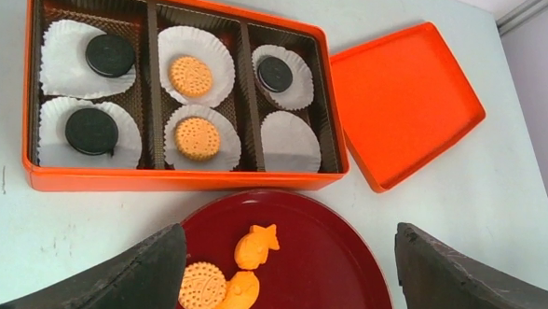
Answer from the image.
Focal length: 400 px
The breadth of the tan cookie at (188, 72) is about 5 cm.
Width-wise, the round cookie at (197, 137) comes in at 5 cm.
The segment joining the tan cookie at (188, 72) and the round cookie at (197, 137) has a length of 8 cm.
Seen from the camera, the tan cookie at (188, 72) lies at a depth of 45 cm.
